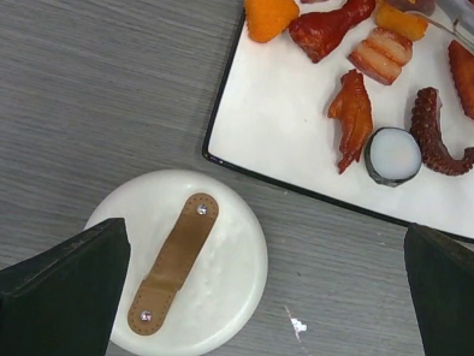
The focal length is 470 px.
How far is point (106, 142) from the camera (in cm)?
28.3
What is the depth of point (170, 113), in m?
0.292
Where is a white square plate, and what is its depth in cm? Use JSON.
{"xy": [270, 132], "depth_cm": 28.5}
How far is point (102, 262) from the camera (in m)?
0.126
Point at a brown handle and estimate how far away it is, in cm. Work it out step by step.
Location: (177, 256)
Opposite edges: (136, 333), (208, 195)
Size in the image = √((208 − 136)² + (333 − 195)²) = 156 px
Physical size ≈ 8.2 cm
Distance from the camera = focal length × physical size / size in the image = 470 × 8.2 / 156 = 24.7 cm
